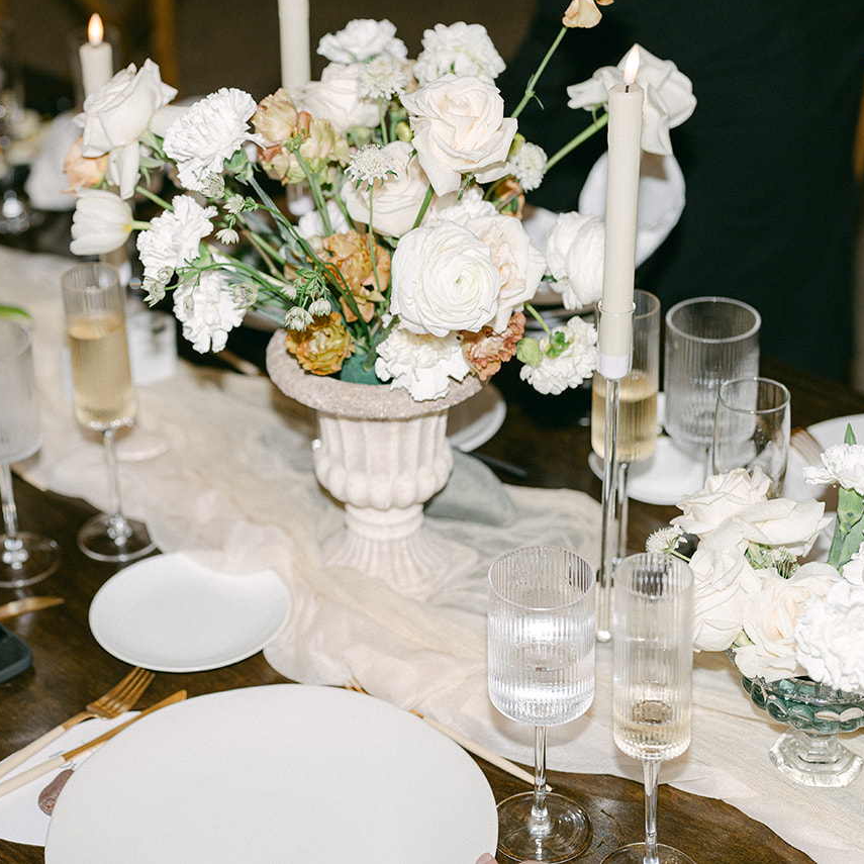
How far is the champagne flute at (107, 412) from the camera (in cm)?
149.5
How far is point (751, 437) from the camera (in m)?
1.33
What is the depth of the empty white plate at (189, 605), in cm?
142.0
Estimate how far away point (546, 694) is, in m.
1.10
